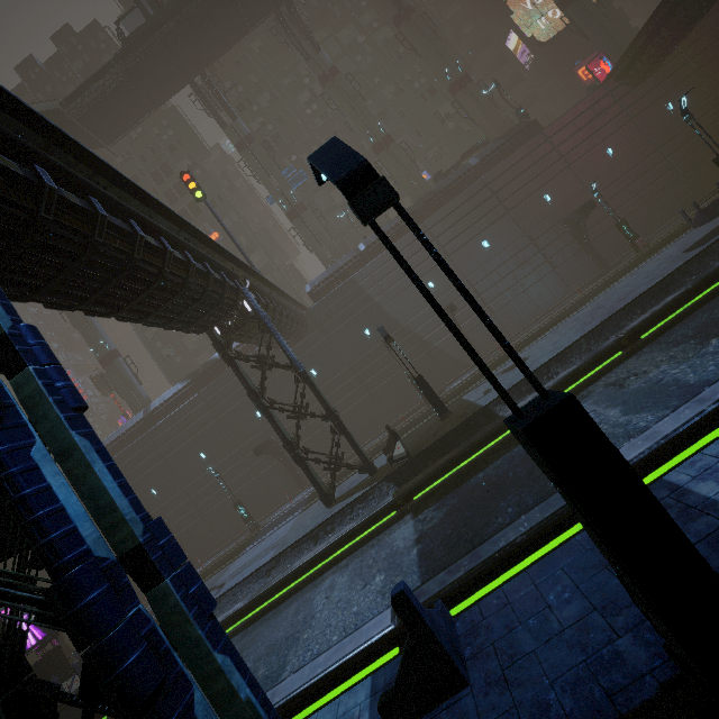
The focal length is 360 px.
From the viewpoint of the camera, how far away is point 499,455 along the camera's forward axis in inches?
489

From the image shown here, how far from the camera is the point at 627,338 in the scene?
12914 mm

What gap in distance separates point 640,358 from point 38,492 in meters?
15.0

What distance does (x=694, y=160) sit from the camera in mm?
28188

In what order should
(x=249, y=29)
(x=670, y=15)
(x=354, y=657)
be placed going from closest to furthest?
(x=354, y=657), (x=670, y=15), (x=249, y=29)

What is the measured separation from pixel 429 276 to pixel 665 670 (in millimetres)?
28797

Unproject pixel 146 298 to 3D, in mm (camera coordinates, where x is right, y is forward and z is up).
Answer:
(-7000, 11820, 2013)

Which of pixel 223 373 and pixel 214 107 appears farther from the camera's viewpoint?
pixel 214 107

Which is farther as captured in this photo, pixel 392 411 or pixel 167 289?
pixel 392 411

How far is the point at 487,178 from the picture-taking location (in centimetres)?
2964

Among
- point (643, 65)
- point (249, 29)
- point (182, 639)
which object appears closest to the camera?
point (182, 639)

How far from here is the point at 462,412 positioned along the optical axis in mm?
16469

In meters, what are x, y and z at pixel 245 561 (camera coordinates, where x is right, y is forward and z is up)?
(-5.95, 18.75, -10.52)

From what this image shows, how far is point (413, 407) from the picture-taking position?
2945 centimetres

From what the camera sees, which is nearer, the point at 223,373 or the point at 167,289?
the point at 167,289

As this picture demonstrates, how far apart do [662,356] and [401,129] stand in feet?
134

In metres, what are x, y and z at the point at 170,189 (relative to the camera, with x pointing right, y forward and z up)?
(-22.61, 42.94, 20.33)

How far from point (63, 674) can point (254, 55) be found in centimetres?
5901

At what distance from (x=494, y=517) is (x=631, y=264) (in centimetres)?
2086

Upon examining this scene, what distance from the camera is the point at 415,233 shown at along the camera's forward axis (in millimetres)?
3080

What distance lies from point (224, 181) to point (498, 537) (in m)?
52.4

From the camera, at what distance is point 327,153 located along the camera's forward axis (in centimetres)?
345

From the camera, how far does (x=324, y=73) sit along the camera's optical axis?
35656 mm
